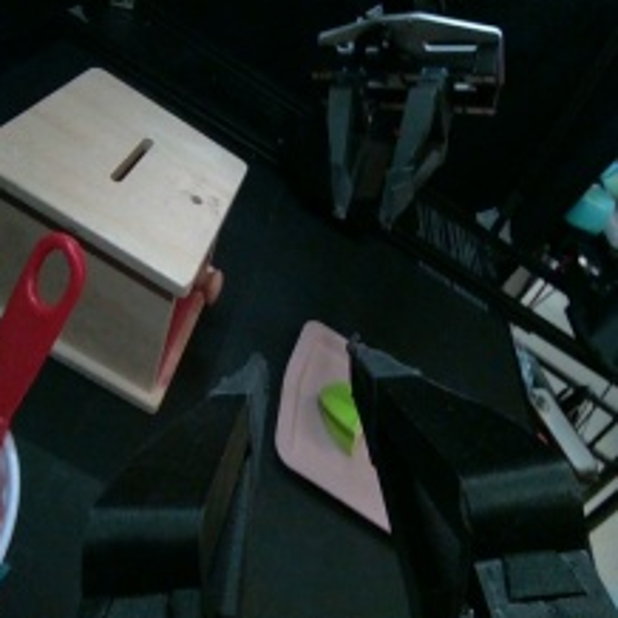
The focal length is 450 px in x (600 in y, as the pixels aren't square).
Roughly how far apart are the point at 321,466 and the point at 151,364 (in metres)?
0.159

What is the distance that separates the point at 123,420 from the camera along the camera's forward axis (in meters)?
0.337

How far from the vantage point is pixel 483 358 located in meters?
0.613

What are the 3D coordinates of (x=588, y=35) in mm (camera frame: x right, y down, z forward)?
(460, -338, 727)

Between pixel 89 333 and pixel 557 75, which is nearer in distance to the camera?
pixel 89 333

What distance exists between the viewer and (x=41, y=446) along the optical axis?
0.981 ft

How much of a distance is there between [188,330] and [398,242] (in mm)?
382

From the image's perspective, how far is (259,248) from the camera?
21.14 inches

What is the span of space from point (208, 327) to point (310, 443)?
12.8 cm

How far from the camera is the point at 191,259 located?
0.302 metres

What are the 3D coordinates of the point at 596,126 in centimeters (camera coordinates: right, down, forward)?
(49.0, -23.4, 75.4)

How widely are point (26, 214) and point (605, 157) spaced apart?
85.4cm

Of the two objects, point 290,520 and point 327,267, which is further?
point 327,267

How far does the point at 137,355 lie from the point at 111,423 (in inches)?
1.72

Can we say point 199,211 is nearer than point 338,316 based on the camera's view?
Yes

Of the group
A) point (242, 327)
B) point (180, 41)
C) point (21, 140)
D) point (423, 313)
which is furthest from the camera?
point (180, 41)

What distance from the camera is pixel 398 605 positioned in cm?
35.4

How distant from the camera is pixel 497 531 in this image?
7.2 cm

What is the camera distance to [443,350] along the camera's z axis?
58.3 centimetres

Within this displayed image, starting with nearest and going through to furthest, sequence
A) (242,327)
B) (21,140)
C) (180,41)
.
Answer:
1. (21,140)
2. (242,327)
3. (180,41)

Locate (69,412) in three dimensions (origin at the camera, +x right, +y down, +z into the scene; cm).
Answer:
(-17.5, 5.7, 32.1)

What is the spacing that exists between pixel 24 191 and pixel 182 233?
99 mm

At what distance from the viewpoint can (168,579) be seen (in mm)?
69
